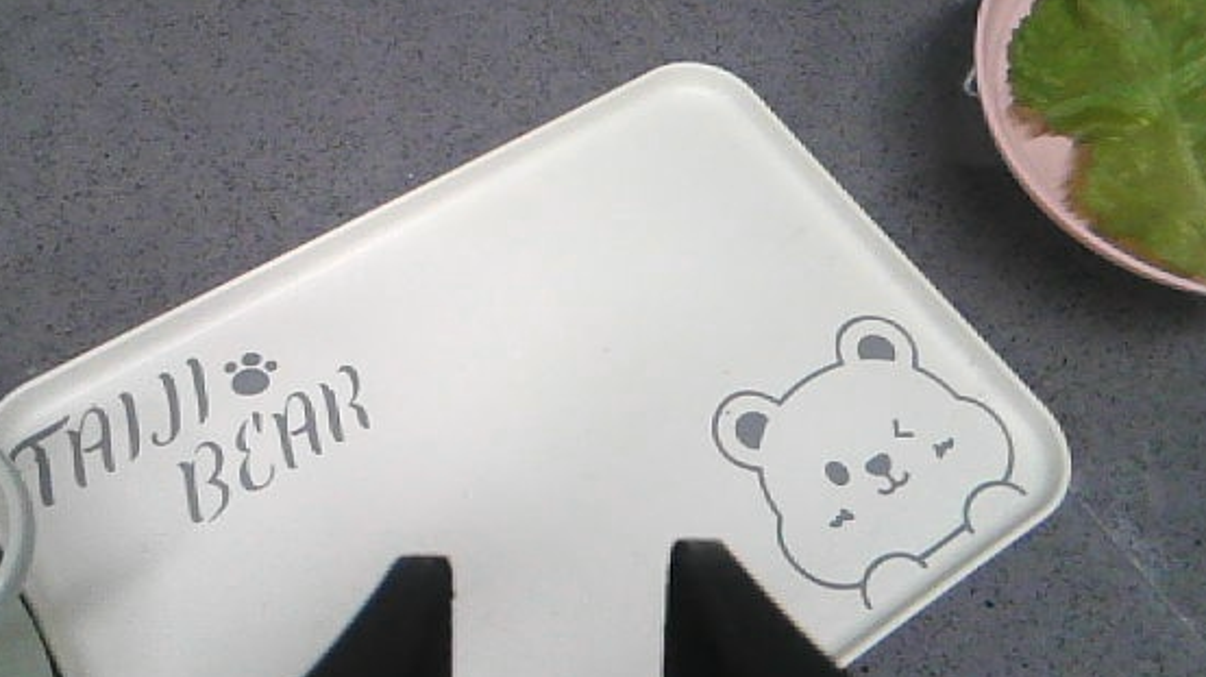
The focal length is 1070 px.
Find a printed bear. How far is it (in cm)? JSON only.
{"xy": [874, 460], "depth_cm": 43.7}
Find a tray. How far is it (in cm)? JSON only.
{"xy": [632, 334], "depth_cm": 45.4}
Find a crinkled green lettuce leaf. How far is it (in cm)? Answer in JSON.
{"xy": [1139, 55], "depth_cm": 45.8}
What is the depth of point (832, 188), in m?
0.485
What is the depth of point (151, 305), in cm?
45.0
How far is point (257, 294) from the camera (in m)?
0.450
